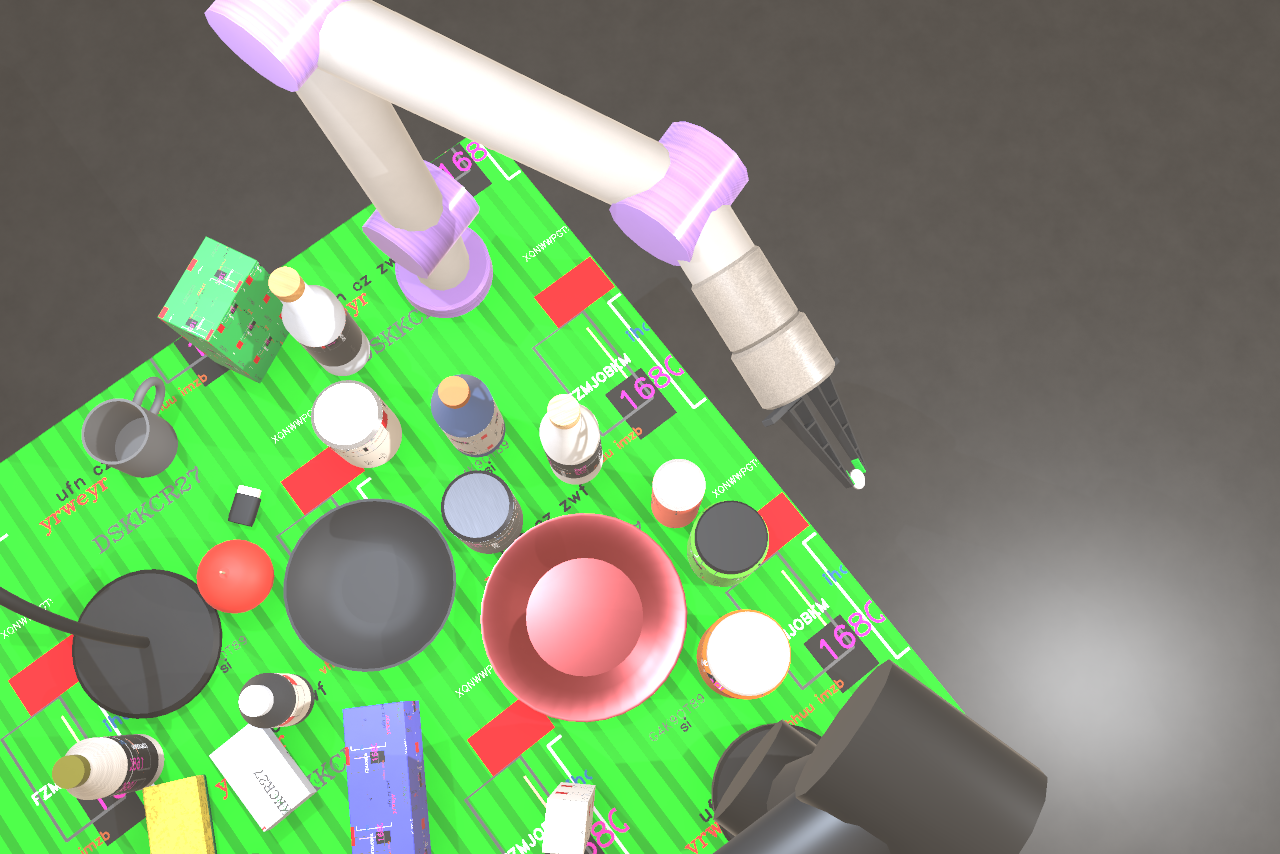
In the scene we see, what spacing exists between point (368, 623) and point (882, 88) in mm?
1365

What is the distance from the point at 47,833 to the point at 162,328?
3.233 feet

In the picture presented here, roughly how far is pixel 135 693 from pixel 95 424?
28.9 cm

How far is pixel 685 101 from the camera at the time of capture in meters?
2.078

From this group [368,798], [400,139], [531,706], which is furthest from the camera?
[531,706]

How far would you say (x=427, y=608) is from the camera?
1259mm

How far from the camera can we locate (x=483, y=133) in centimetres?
91.4

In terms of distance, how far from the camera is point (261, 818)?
3.925ft

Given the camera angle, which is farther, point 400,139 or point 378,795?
point 378,795

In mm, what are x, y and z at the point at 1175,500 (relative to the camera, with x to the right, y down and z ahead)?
(879, 121, 1923)

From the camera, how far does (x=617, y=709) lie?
4.034 feet

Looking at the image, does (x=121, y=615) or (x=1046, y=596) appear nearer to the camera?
(x=121, y=615)

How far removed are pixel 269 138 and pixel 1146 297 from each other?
1545mm

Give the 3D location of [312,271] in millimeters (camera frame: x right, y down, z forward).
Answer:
(-379, -180, 1355)

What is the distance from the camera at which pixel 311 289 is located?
1.153 metres

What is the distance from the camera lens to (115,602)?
49.35 inches

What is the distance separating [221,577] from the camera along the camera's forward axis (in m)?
1.206

